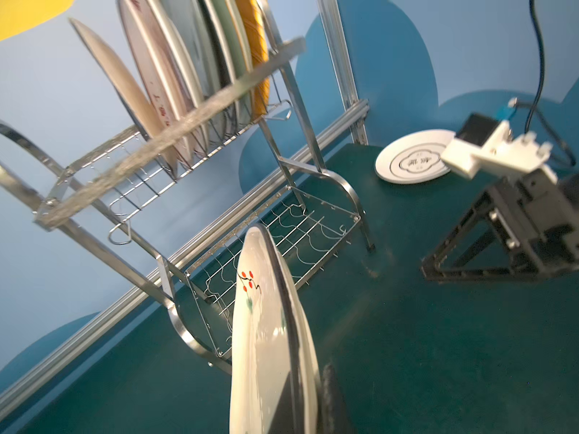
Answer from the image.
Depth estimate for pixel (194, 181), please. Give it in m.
0.59 metres
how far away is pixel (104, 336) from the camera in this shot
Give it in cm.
56 centimetres
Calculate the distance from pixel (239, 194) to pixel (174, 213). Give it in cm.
16 centimetres
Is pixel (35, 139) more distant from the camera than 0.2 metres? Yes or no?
yes
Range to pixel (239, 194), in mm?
643 millimetres
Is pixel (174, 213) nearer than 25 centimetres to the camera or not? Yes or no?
no
